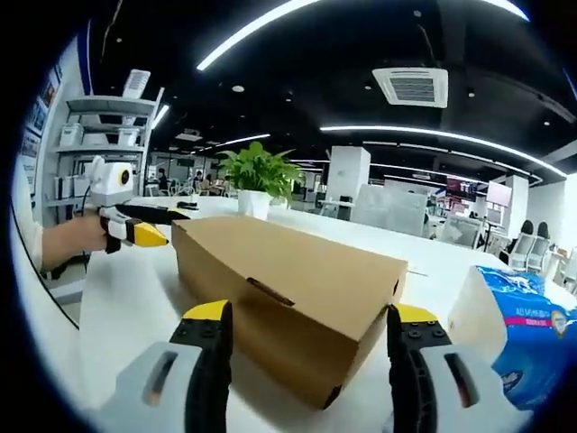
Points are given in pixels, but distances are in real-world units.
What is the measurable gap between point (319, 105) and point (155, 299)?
3840mm

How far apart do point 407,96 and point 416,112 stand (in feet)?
2.863

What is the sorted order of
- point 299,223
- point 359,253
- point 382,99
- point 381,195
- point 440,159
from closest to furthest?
point 359,253, point 299,223, point 381,195, point 382,99, point 440,159

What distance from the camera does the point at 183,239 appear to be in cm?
20.4

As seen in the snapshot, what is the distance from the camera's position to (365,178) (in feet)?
18.793

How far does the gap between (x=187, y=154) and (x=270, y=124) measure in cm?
296.1

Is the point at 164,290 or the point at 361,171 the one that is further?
the point at 361,171

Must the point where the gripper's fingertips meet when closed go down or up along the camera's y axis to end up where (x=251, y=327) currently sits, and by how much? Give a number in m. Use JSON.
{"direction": "down", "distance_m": 0.023}

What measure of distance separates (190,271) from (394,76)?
2.629 meters

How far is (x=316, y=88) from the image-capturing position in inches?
103.09

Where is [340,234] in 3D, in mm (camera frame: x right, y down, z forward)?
(142, 59, 737)

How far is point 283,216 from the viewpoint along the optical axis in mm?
1014

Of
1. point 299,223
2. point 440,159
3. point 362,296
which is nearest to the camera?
point 362,296

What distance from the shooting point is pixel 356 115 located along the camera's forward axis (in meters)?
3.318

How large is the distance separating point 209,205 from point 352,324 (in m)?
1.195

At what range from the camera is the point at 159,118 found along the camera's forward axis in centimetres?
322.7

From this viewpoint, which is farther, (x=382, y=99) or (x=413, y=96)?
(x=382, y=99)

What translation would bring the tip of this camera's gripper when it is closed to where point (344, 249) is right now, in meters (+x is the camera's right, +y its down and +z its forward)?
(0.030, -0.025, 0.063)

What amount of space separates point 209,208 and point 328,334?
1.028 metres

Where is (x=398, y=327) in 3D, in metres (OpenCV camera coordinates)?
(0.048, 0.054, 0.076)

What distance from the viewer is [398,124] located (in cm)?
322.1

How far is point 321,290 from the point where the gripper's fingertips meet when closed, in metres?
0.020

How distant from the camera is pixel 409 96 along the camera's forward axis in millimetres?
1955

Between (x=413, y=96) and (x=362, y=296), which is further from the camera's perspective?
(x=413, y=96)

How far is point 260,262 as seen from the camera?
0.143 m

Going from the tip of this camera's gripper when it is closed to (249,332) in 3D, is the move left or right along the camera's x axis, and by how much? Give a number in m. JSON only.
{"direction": "left", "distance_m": 0.053}

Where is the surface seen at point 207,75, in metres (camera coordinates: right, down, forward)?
(-1.589, -2.384, 2.133)
